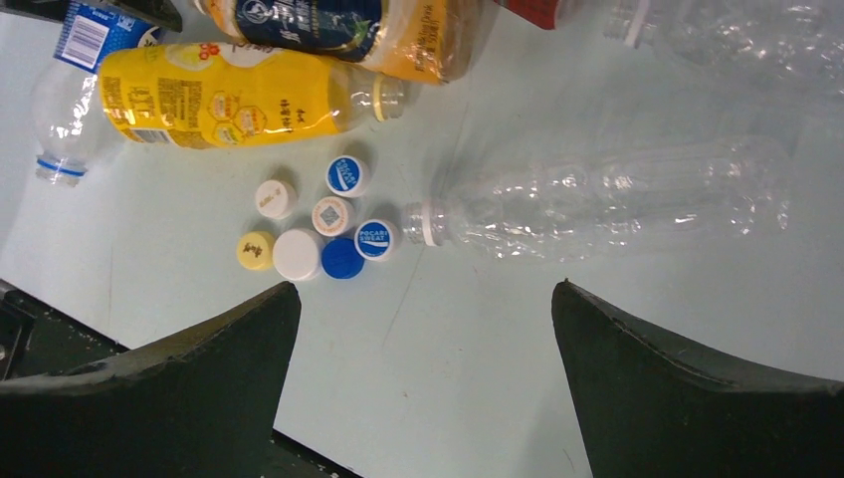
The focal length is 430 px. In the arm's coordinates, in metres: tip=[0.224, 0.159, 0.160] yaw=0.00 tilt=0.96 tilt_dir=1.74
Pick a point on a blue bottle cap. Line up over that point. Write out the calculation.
Blue bottle cap: pixel (343, 261)
Where the gripper would land: (480, 276)
Offset right in the image: about -0.097 m
Offset up in the image: about 0.011 m
Image right, in the arm's axes = (cos(yaw), sin(yaw)) = (cos(0.00), sin(0.00)) = (1.000, 0.000)
Image up, in the arm's axes = (-sin(yaw), cos(yaw)) = (0.000, 1.000)
Move = offset right * image right + offset up * image up = -0.097 * (1.000, 0.000) + 0.011 * (0.000, 1.000) = (-0.097, 0.011) m
Target = tip + move = (0.224, 0.159) + (-0.097, 0.011) = (0.127, 0.170) m
Distance to move = sqrt((-0.097)^2 + 0.011^2) = 0.098 m
Already lined up (within 0.02 m)? 0.098 >= 0.02, so no
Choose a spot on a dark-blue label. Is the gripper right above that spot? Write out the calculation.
Dark-blue label: pixel (320, 27)
Where the gripper would land: (480, 276)
Offset right in the image: about -0.093 m
Offset up in the image: about 0.164 m
Image right, in the arm's axes = (cos(yaw), sin(yaw)) = (cos(0.00), sin(0.00)) = (1.000, 0.000)
Image up, in the arm's axes = (-sin(yaw), cos(yaw)) = (0.000, 1.000)
Move = offset right * image right + offset up * image up = -0.093 * (1.000, 0.000) + 0.164 * (0.000, 1.000) = (-0.093, 0.164) m
Target = tip + move = (0.224, 0.159) + (-0.093, 0.164) = (0.131, 0.323) m
Distance to move = sqrt((-0.093)^2 + 0.164^2) = 0.189 m
Lined up (within 0.02 m)? 0.189 >= 0.02, so no
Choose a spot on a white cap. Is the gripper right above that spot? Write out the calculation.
White cap: pixel (297, 249)
Where the gripper would land: (480, 276)
Offset right in the image: about -0.134 m
Offset up in the image: about 0.021 m
Image right, in the arm's axes = (cos(yaw), sin(yaw)) = (cos(0.00), sin(0.00)) = (1.000, 0.000)
Image up, in the arm's axes = (-sin(yaw), cos(yaw)) = (0.000, 1.000)
Move = offset right * image right + offset up * image up = -0.134 * (1.000, 0.000) + 0.021 * (0.000, 1.000) = (-0.134, 0.021) m
Target = tip + move = (0.224, 0.159) + (-0.134, 0.021) = (0.090, 0.180) m
Distance to move = sqrt((-0.134)^2 + 0.021^2) = 0.136 m
Lined up (within 0.02 m)? 0.136 >= 0.02, so no
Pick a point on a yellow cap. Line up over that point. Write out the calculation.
Yellow cap: pixel (256, 243)
Where the gripper would land: (480, 276)
Offset right in the image: about -0.168 m
Offset up in the image: about 0.026 m
Image right, in the arm's axes = (cos(yaw), sin(yaw)) = (cos(0.00), sin(0.00)) = (1.000, 0.000)
Image up, in the arm's axes = (-sin(yaw), cos(yaw)) = (0.000, 1.000)
Move = offset right * image right + offset up * image up = -0.168 * (1.000, 0.000) + 0.026 * (0.000, 1.000) = (-0.168, 0.026) m
Target = tip + move = (0.224, 0.159) + (-0.168, 0.026) = (0.056, 0.185) m
Distance to move = sqrt((-0.168)^2 + 0.026^2) = 0.170 m
Already lined up (within 0.02 m)? 0.170 >= 0.02, so no
